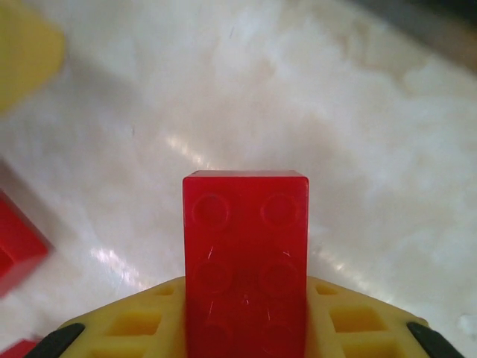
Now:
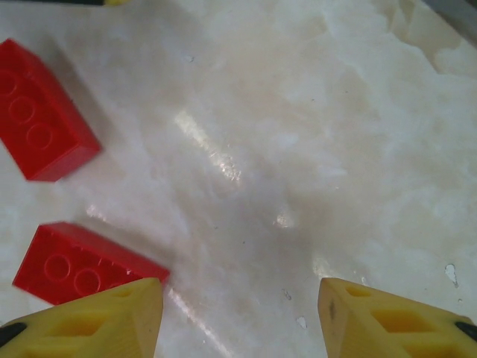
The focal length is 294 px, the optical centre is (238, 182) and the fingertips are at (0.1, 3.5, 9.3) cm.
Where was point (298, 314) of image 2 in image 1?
out of view
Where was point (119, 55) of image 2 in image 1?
[53, 140]
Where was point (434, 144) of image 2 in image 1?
[421, 180]
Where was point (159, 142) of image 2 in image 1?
[111, 230]
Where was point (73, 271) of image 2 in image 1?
out of view
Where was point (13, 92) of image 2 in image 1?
out of view
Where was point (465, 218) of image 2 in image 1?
[469, 259]
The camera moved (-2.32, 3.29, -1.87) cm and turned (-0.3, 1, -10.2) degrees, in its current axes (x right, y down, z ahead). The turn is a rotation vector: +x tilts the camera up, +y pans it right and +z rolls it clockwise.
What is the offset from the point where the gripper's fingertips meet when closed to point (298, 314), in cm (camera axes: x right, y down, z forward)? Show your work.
Same point in image 1: out of view, so can't triangulate
Depth by eye ~ 15.2 cm
Right of the camera = (x - centre x) * depth / focal length = (298 - 238) * 15.2 / 294 = 3.1 cm
Down from the camera = (y - centre y) * depth / focal length = (314 - 182) * 15.2 / 294 = 6.8 cm
Offset = (right, down, depth) - fingertips = (3.1, 6.8, 15.2) - (0.1, 3.5, 9.3) = (3.0, 3.3, 5.9) cm
Between the fingers? no
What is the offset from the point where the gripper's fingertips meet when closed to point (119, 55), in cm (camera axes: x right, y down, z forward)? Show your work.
Same point in image 1: (53, 140)
Lens distortion: small
With the camera's turn undone = (53, 140) rotated by (0.3, -1, 10.2) degrees = (56, 105)
Parallax in x = 56 - 119 = -63 px
Pixels from centre = 56 - 238 = -182 px
Depth = (focal length * move right - pixels from centre * move ahead) / parallax = (294 * (-2.32) - (-182) * (-1.87)) / (-63) = (-682.08 - 340.34) / (-63) = -1022.42 / (-63) = 16.2 cm
Right of the camera = (x - centre x) * depth / focal length = (119 - 238) * 16.2 / 294 = -6.6 cm
Down from the camera = (y - centre y) * depth / focal length = (55 - 182) * 16.2 / 294 = -7.0 cm
Offset = (right, down, depth) - fingertips = (-6.6, -7.0, 16.2) - (0.1, 3.5, 9.3) = (-6.7, -10.5, 6.9) cm
Between the fingers? no
